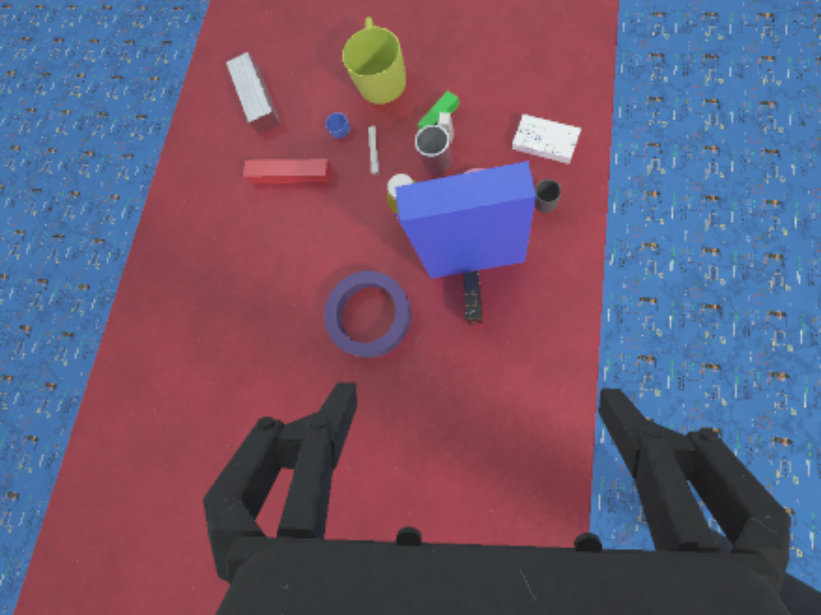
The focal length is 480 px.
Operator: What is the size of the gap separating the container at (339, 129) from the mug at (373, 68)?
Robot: Around 0.042 metres
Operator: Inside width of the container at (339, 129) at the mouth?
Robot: Around 0.028 metres
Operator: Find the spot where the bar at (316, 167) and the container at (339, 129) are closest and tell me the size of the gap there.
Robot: Around 0.045 metres
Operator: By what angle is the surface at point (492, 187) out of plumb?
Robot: Around 90 degrees
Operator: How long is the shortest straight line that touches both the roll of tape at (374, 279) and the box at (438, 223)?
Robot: Around 0.038 metres
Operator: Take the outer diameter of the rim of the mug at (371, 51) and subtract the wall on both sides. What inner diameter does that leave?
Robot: Around 0.077 metres
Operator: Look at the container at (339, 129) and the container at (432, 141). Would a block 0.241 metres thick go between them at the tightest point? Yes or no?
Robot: No
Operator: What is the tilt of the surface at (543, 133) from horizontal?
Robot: Around 0 degrees
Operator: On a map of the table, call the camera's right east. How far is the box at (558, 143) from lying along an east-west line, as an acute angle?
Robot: Around 22 degrees
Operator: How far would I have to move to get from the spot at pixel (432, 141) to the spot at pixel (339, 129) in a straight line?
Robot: Around 0.147 metres
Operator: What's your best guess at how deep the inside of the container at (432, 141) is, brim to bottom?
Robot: Around 0.055 metres
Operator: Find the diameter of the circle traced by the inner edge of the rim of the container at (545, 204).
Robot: Around 0.029 metres
